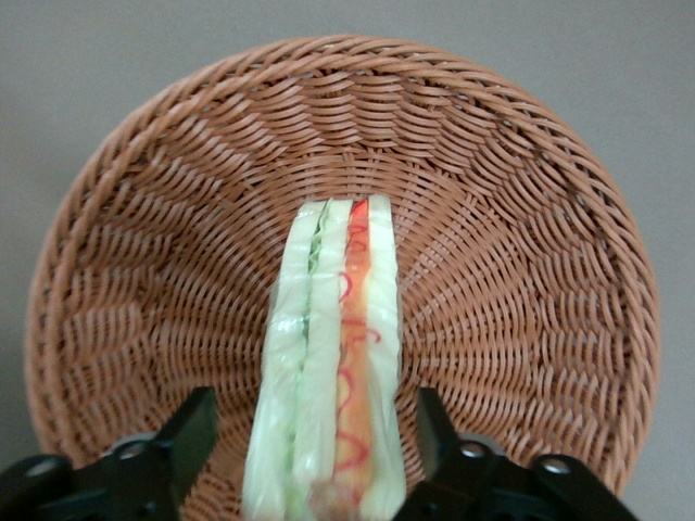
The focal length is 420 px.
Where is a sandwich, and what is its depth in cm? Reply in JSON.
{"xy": [331, 358], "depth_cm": 14.9}
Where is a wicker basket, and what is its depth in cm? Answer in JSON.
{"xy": [142, 272], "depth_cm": 22.6}
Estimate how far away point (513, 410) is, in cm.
24.2
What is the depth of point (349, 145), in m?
0.226
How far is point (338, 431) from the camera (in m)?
0.133
